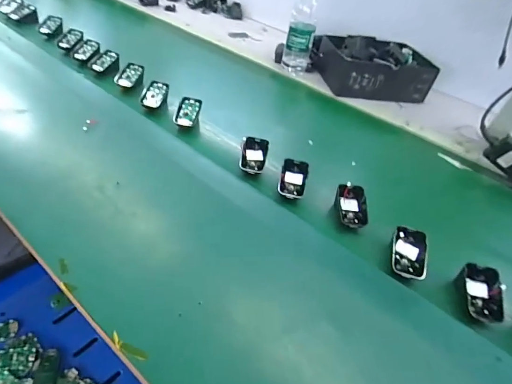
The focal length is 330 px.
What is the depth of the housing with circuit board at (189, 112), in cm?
66.9
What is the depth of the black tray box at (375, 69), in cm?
87.8
